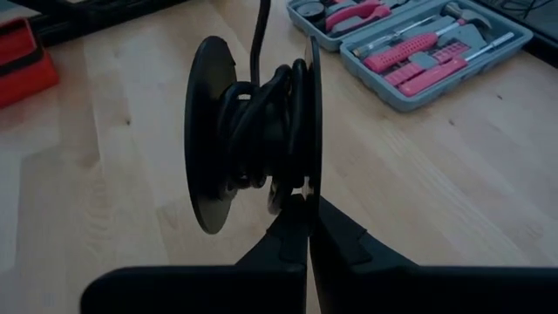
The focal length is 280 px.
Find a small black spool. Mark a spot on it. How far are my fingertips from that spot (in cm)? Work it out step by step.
Where the fingertips would meet: at (309, 206), depth: about 10.9 cm
Small black spool: at (253, 135), depth: about 10.4 cm
Forward = object depth - fingertip depth = 10.4 - 10.9 = -0.5 cm
Right of the fingertips: about -2.1 cm
Down from the fingertips: about -2.7 cm
Straight-line distance = sqrt(forward^2 + right^2 + down^2) = sqrt((-0.5)^2 + (-2.1)^2 + (-2.7)^2) = 3.5 cm
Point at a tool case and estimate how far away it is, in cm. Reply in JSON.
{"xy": [466, 38], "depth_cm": 34.8}
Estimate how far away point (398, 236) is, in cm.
24.0
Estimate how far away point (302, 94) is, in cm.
9.9
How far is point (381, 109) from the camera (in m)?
0.320
